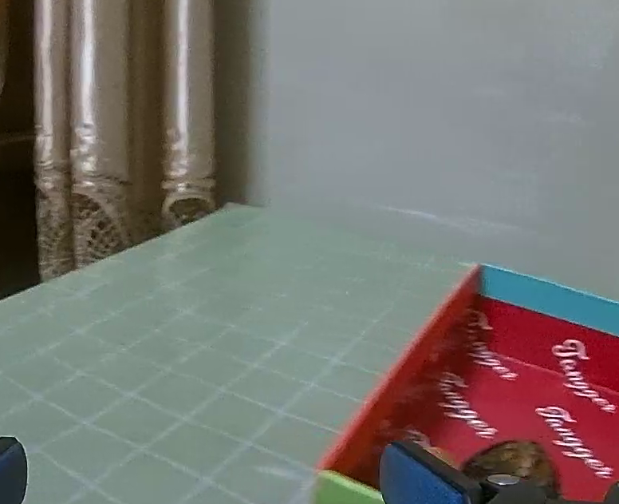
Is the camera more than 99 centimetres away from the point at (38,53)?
No.

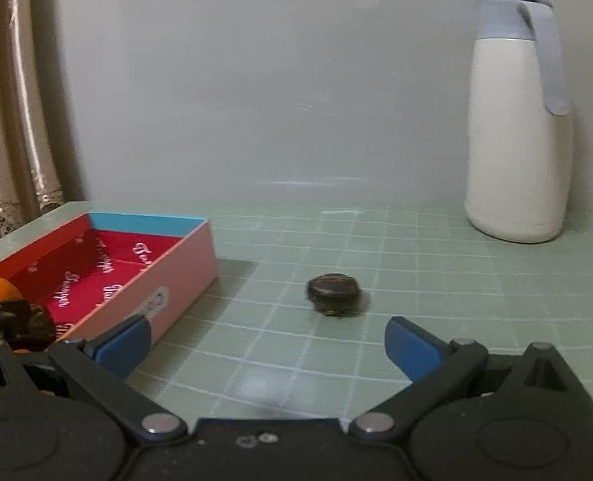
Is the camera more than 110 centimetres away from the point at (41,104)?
No.

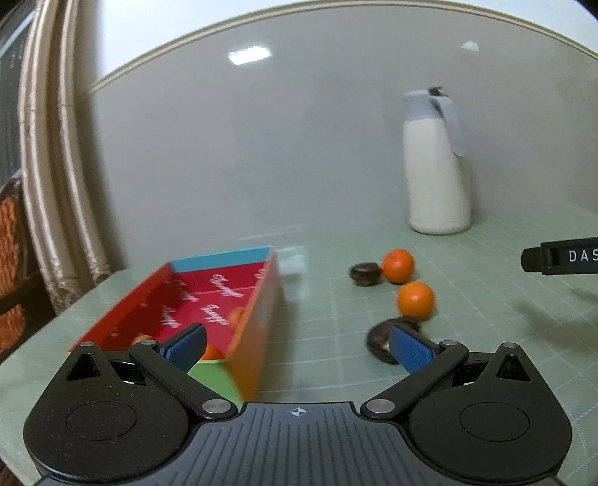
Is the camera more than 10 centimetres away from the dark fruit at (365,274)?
Yes.

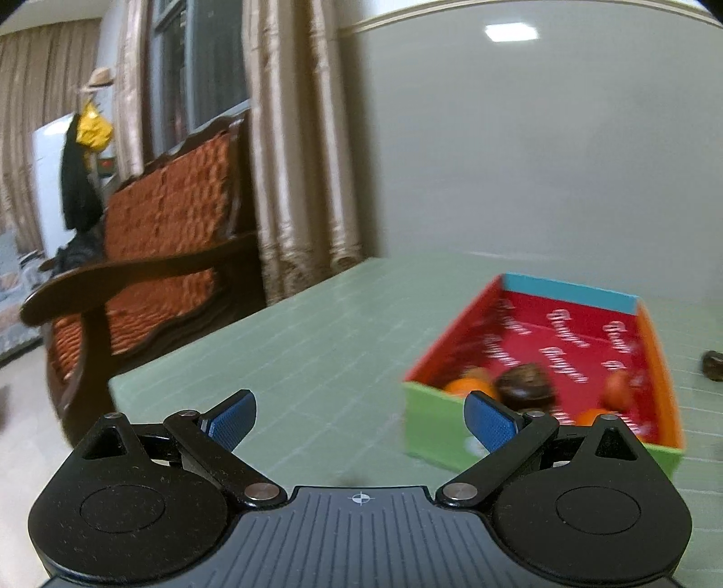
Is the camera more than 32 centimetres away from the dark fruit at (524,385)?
No.

